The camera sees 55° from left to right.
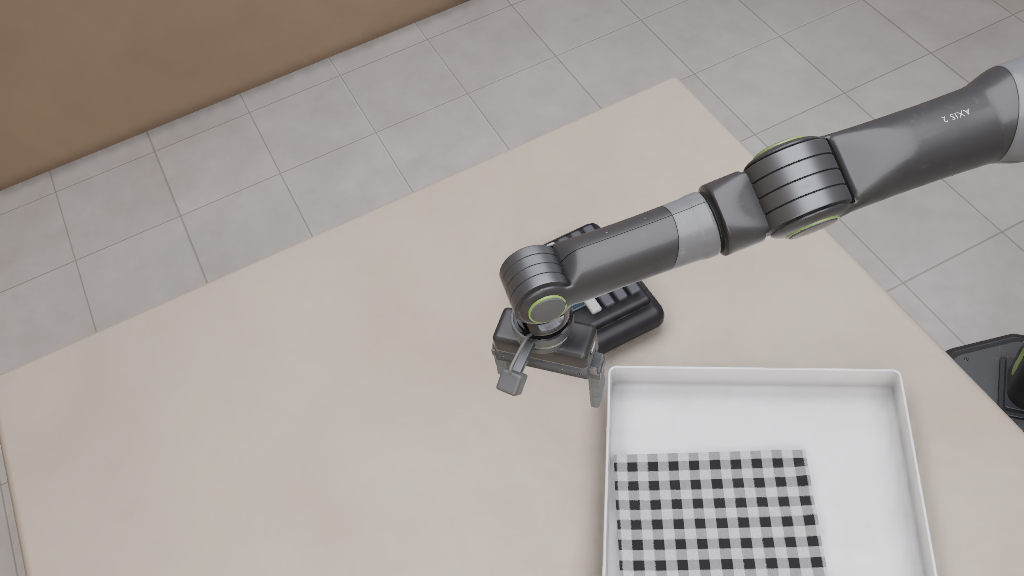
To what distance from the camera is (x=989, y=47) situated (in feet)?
9.190

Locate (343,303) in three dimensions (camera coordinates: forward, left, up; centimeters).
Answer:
(158.3, 27.2, -2.5)

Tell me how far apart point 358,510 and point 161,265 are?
1.523 meters

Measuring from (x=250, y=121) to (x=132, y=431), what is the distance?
1.655 meters

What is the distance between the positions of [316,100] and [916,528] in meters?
2.234

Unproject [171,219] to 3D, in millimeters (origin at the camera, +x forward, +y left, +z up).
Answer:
(2745, 953, 192)

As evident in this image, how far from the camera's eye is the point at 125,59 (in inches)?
109.59

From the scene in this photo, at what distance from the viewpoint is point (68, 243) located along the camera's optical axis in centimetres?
273.2

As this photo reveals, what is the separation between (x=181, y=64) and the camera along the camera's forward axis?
9.434 ft

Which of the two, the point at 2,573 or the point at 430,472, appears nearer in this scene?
the point at 430,472

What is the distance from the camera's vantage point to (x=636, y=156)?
67.21 inches

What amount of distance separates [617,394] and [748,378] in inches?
7.36

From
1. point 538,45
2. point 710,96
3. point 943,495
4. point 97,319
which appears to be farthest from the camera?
point 538,45

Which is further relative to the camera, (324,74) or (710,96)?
(324,74)

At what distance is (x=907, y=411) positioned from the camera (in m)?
1.306

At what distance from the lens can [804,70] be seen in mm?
2827

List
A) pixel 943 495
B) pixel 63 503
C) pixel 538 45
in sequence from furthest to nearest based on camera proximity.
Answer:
pixel 538 45 > pixel 63 503 > pixel 943 495

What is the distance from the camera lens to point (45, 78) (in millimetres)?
2714

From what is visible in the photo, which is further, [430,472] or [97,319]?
[97,319]

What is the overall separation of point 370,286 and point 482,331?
0.212 metres

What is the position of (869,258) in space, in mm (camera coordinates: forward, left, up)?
(2405, -877, 72)

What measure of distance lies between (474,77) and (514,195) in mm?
1372

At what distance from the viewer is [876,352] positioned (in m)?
1.422
